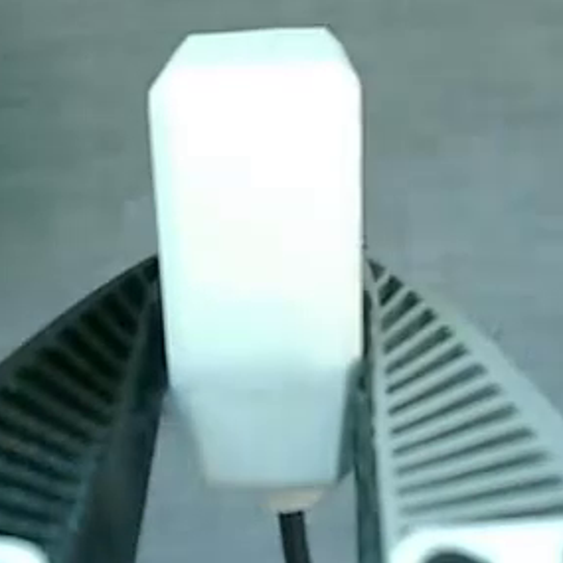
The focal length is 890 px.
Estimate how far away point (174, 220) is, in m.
0.106
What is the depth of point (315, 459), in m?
0.115
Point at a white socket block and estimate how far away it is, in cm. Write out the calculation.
Location: (253, 107)
Opposite edges: (161, 270), (362, 267)
Size in pixels = sqrt((362 - 161)^2 + (270 - 267)^2) = 201 px
Physical size ≈ 2.4 cm
Distance = focal length * physical size / size in pixels = 890 * 2.4 / 201 = 10.6 cm
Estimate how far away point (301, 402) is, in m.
0.112
